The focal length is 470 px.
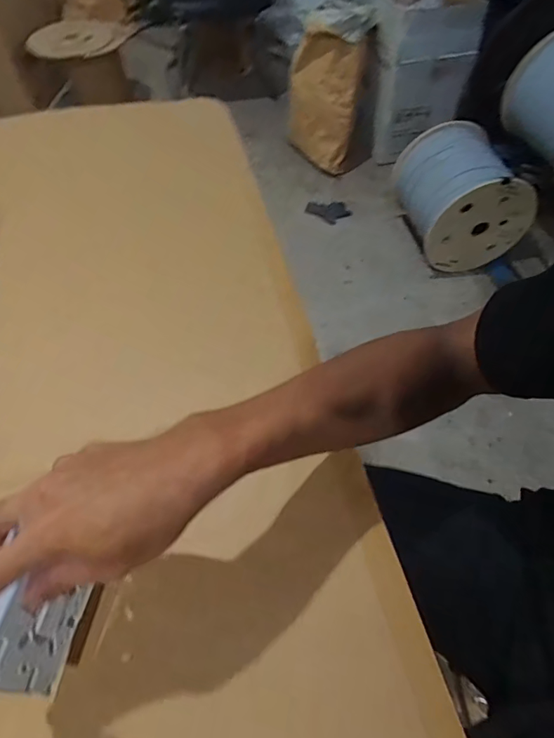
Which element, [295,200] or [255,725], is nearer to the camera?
[255,725]

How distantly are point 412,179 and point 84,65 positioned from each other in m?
1.403

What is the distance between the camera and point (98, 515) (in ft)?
0.832

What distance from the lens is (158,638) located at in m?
0.356

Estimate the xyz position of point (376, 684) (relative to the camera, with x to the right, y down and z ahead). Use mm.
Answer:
(71, 226, 341)

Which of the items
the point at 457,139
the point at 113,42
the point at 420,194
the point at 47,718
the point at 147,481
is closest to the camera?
the point at 147,481

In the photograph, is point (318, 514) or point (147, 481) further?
point (318, 514)

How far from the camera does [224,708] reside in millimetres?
334

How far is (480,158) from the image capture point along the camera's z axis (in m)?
1.390

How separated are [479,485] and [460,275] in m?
0.728

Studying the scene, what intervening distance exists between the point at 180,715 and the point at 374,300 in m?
1.331

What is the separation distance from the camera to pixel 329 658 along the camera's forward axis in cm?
35.0

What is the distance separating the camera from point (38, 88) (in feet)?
6.012

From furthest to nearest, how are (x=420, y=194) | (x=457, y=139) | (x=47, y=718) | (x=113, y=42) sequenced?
(x=113, y=42)
(x=420, y=194)
(x=457, y=139)
(x=47, y=718)

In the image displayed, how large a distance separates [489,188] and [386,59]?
73.6cm

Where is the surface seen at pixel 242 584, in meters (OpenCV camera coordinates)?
(-0.027, 0.169, 0.371)

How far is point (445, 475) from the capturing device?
1.194 meters

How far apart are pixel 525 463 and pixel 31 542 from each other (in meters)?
1.182

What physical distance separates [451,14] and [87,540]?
6.517ft

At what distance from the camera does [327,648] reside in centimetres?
35.3

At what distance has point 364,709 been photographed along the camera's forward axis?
1.100 feet

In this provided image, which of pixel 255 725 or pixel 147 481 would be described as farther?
pixel 255 725

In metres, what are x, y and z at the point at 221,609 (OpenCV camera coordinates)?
(-0.043, 0.185, 0.364)
